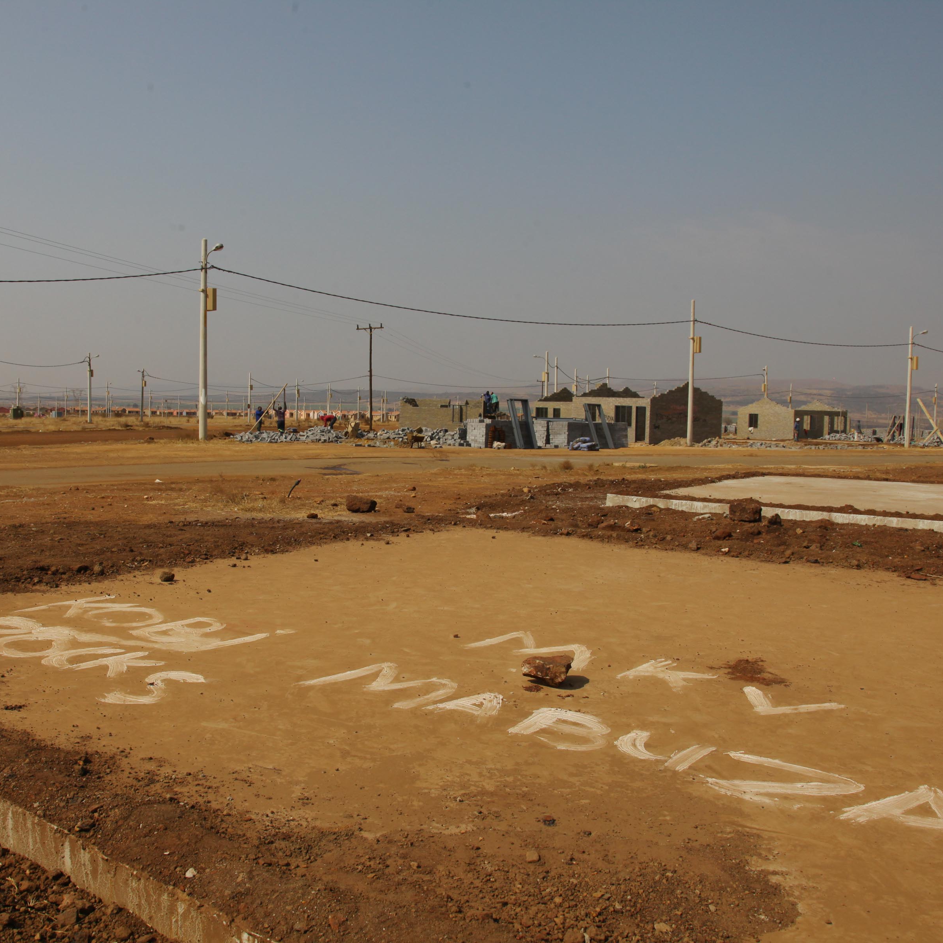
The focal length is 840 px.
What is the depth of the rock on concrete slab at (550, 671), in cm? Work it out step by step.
Endpoints: (521, 671), (571, 668)
Real span ≈ 33.1 cm
Span in the image = √((571 − 521)² + (671 − 668)²) = 50 px
Depth = focal length × real span ÷ span in the image = 840 × 33.1 ÷ 50 = 556.1 cm
